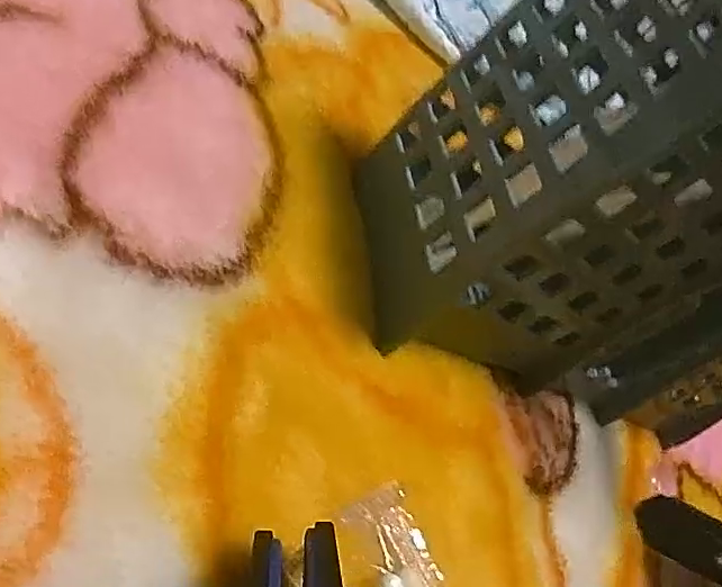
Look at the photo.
Input: Do you think the spot at pixel (100, 219) or the spot at pixel (480, 126) is closer to the camera?
Output: The spot at pixel (100, 219)
Input: What distance is the spot at pixel (469, 316) from the camera at?
Output: 7.1 inches
Input: How far is the spot at pixel (569, 420) from me, looking through this camera?
Output: 8.8 inches
Input: What's the camera depth reading for the spot at pixel (487, 441)?
Output: 7.3 inches
Input: The spot at pixel (214, 339) — depth?
Output: 5.6 inches
Input: Please report the distance between the lens and the spot at pixel (382, 210).
Output: 7.7 inches
